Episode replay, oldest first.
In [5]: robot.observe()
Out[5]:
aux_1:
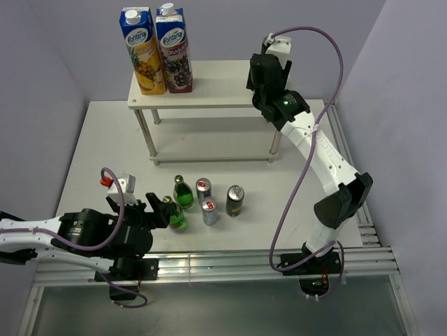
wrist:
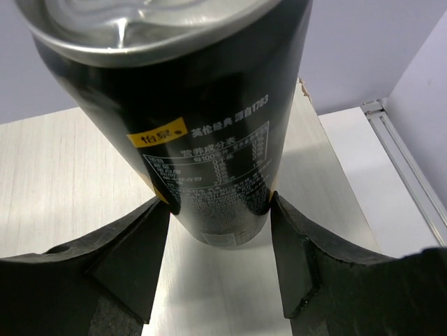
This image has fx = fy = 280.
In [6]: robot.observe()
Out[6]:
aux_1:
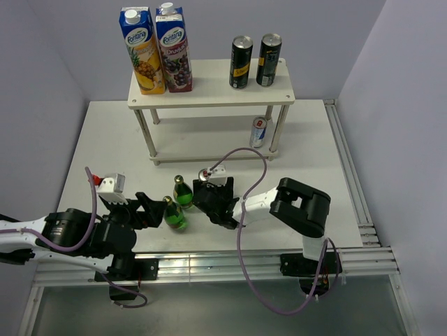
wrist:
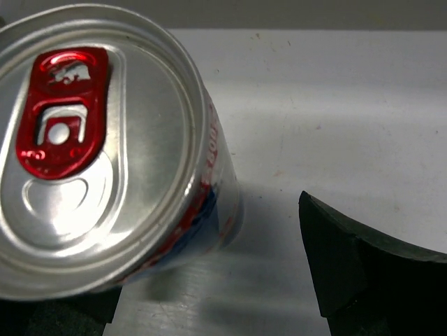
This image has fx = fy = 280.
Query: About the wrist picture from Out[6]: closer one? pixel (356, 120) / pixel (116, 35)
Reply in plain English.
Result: Should be pixel (116, 35).
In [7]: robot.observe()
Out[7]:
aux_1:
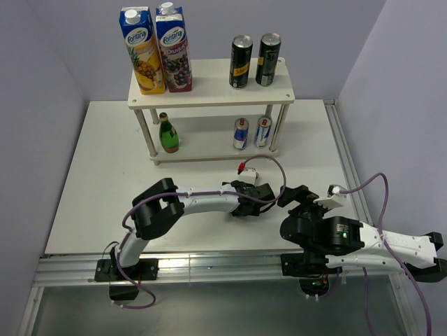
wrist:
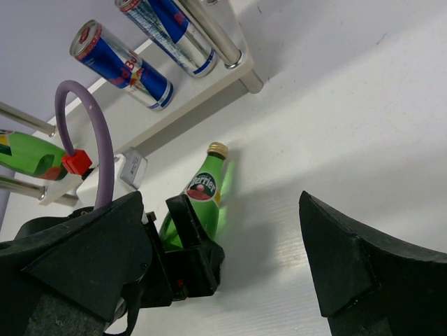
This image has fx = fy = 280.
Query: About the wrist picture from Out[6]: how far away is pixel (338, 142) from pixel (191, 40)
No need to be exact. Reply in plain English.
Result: It comes to 127 mm.
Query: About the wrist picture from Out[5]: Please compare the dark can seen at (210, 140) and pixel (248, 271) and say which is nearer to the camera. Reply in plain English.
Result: The dark can seen at (210, 140) is in front.
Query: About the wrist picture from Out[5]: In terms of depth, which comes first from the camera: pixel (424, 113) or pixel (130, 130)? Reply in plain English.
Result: Pixel (130, 130) is closer to the camera.
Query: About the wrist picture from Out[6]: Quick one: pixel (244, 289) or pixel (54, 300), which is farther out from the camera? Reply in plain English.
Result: My answer is pixel (244, 289).
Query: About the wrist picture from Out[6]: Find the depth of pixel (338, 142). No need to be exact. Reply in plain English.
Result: I'd estimate 172 mm.
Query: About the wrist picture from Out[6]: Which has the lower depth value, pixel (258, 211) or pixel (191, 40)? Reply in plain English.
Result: Pixel (258, 211) is closest.
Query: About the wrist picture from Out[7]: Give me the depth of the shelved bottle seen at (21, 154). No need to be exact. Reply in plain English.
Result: About 445 mm from the camera.
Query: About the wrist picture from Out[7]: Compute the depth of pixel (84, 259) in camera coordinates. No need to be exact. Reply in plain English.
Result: Its depth is about 92 mm.
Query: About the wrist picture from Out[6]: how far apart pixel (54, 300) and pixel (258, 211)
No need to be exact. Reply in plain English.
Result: approx 112 mm
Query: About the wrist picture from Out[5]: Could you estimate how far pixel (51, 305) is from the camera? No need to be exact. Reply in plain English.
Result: Around 57 mm.
